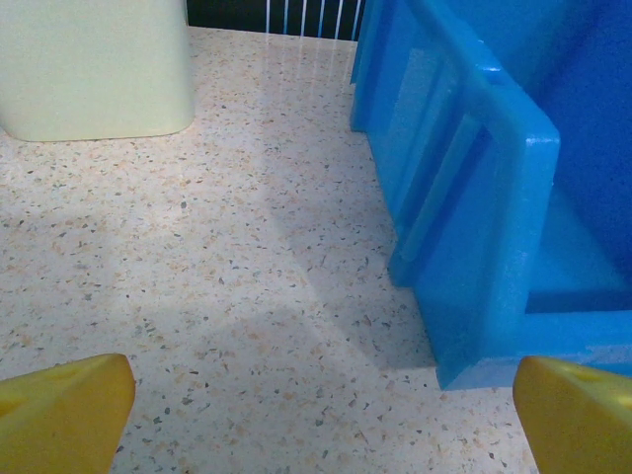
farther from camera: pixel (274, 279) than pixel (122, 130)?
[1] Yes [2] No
2
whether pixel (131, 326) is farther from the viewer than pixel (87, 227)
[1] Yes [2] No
2
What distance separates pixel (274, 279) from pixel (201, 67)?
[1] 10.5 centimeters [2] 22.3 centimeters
2
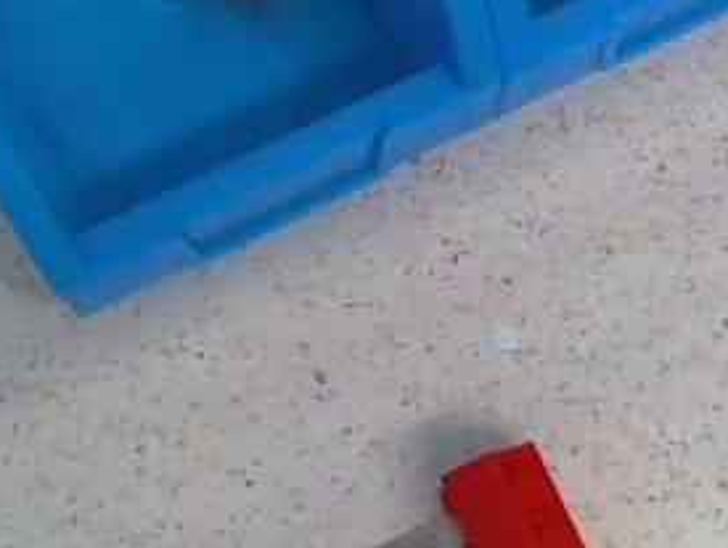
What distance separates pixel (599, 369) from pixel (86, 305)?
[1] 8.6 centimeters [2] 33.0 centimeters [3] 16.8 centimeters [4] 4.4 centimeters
3
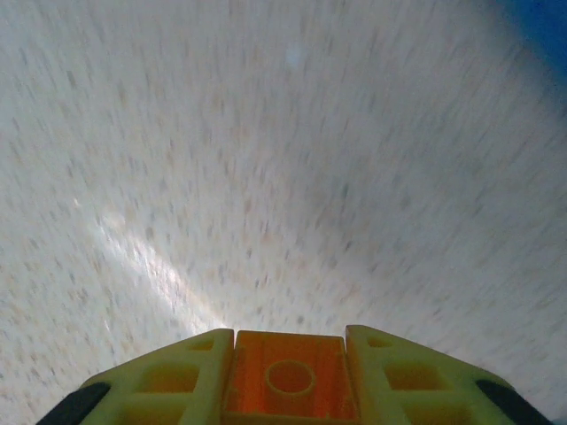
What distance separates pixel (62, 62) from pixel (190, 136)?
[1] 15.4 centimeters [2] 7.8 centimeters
2
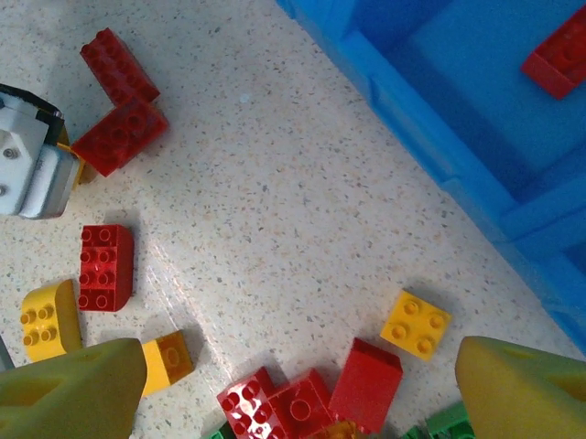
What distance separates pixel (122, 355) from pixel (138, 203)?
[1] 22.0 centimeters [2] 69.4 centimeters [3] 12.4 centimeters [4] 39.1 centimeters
1
